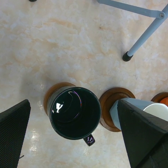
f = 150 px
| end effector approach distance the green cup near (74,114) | 8 cm |
